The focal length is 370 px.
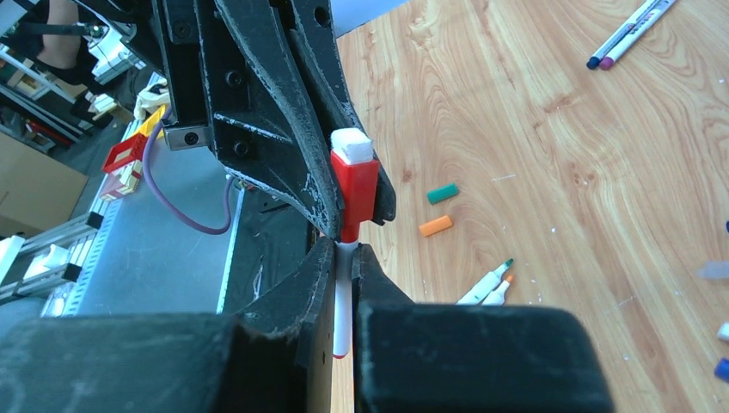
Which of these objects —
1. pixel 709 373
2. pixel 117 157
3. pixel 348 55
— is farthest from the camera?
pixel 117 157

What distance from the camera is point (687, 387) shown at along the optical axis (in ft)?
0.740

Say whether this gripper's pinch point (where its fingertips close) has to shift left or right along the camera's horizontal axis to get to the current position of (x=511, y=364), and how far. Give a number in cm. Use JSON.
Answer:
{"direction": "right", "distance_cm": 1.9}

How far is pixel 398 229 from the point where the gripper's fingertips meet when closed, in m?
0.241

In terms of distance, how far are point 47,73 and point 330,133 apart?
4682mm

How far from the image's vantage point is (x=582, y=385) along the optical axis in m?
0.030

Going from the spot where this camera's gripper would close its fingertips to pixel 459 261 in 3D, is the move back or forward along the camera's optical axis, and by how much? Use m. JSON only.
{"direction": "forward", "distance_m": 0.187}

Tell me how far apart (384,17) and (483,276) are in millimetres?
466

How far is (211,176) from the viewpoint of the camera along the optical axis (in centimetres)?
61.2

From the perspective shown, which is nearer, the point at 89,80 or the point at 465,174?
the point at 465,174

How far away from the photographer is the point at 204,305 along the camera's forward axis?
466 millimetres

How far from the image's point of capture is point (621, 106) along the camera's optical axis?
0.334 meters

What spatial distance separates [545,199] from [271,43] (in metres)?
0.284

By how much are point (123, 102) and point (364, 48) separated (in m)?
1.333

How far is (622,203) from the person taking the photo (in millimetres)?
294

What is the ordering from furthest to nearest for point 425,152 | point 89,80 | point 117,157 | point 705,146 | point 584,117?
1. point 89,80
2. point 117,157
3. point 425,152
4. point 584,117
5. point 705,146

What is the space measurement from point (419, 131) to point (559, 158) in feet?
0.523

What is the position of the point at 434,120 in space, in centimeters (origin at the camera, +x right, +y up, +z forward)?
(8.7, 9.8, 43.6)

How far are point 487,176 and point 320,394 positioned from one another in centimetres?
33.2

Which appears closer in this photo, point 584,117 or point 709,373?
point 709,373

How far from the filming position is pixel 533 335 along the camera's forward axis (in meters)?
0.033

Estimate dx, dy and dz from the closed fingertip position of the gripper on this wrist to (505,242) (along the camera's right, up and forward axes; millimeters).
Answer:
(133, -15, 175)

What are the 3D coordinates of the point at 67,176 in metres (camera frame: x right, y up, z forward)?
(-2.456, 0.231, 3.056)

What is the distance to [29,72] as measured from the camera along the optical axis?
342.5 cm

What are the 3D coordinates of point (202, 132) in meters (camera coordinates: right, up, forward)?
(-0.070, 0.032, 0.163)

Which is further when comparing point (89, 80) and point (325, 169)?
point (89, 80)

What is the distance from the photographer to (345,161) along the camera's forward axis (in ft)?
0.366
